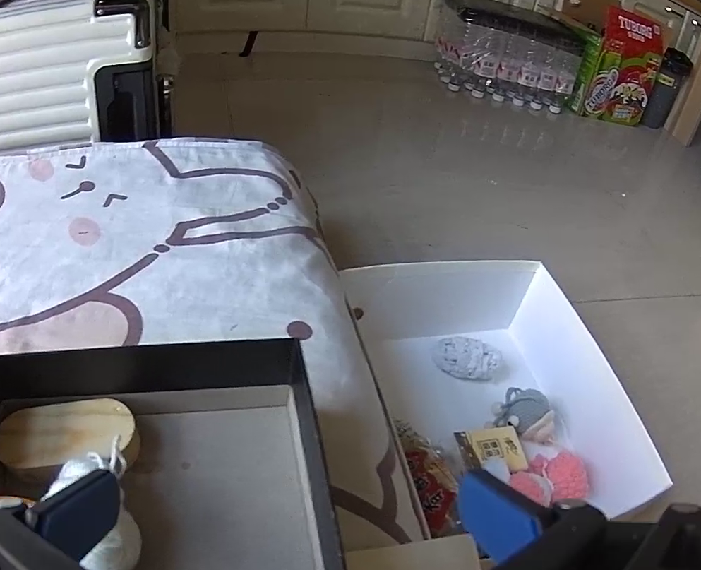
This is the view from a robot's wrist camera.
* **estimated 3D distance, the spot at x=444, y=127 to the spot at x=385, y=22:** 46 centimetres
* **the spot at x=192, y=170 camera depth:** 54 centimetres
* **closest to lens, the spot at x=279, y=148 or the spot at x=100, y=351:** The spot at x=100, y=351
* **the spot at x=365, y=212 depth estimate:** 84 centimetres
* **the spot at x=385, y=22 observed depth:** 137 centimetres
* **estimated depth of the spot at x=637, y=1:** 144 centimetres
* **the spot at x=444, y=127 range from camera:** 115 centimetres
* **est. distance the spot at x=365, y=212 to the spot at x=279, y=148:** 24 centimetres
